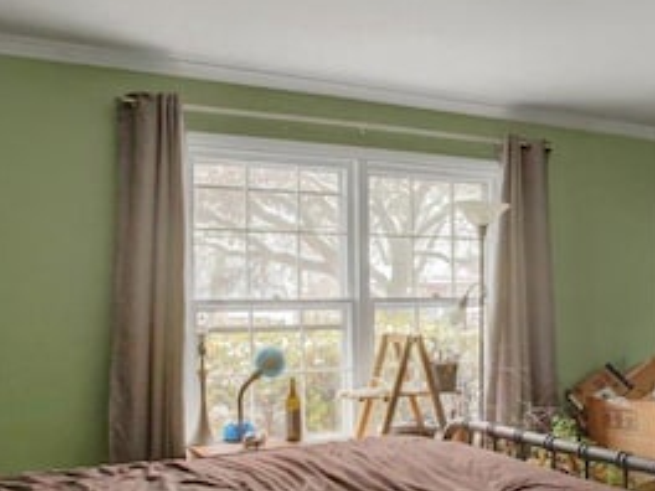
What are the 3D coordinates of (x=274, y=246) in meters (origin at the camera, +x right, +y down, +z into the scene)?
(-0.25, 0.01, 4.14)

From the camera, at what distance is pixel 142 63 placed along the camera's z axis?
3.90 metres

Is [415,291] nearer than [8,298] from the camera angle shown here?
No

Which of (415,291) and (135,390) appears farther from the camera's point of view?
(415,291)

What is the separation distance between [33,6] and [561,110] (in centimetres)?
288

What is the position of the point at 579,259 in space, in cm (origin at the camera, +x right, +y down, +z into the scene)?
(158, 8, 481)

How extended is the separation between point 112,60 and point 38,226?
809 mm

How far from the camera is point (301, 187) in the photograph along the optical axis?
4224 millimetres

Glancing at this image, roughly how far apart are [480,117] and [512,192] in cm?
49

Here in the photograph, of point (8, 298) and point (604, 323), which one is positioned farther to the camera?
point (604, 323)

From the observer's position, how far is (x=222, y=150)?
4023mm

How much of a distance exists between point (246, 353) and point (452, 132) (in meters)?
1.70

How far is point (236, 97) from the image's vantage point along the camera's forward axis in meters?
4.08

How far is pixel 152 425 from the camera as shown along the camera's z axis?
366 centimetres

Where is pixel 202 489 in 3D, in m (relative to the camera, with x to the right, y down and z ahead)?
(-0.37, 0.75, 2.48)

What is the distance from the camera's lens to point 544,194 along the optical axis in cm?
459

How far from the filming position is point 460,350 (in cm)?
455

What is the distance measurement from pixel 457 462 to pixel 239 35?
2.05 meters

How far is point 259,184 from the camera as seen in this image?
4142 mm

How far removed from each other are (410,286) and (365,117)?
940 millimetres

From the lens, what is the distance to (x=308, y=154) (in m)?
4.20
